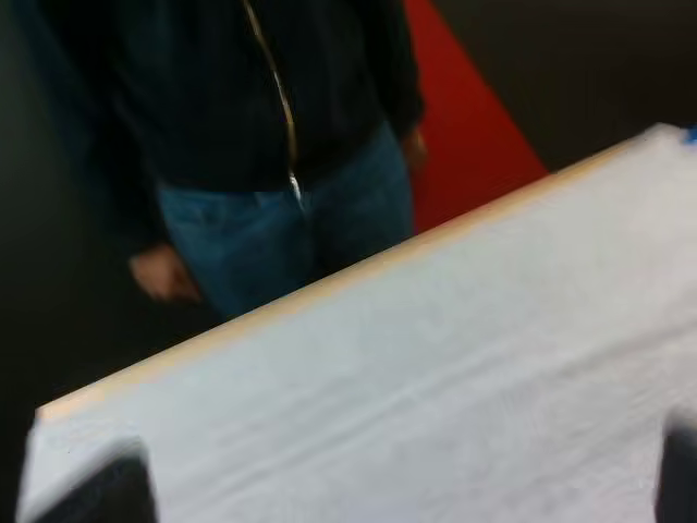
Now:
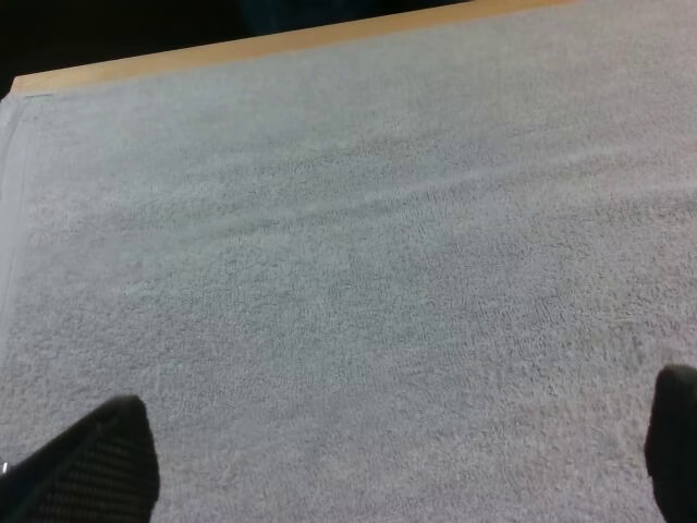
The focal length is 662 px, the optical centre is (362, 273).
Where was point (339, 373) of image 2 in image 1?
out of view
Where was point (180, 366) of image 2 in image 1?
out of view
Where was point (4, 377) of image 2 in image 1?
out of view
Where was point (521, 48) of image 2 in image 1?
[422, 258]
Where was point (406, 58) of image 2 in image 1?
[342, 287]
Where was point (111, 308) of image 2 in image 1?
out of view
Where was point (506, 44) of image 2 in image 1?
[412, 257]
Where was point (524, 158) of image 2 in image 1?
[441, 342]
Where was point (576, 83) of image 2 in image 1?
[467, 274]
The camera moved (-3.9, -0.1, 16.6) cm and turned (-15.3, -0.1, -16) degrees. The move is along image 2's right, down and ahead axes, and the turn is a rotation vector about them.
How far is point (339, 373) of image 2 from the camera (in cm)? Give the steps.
Same point in image 1: out of view, so can't triangulate
Estimated depth ≈ 38.0 cm
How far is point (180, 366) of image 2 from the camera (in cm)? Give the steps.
Same point in image 1: out of view, so can't triangulate
Estimated depth ≈ 39.3 cm
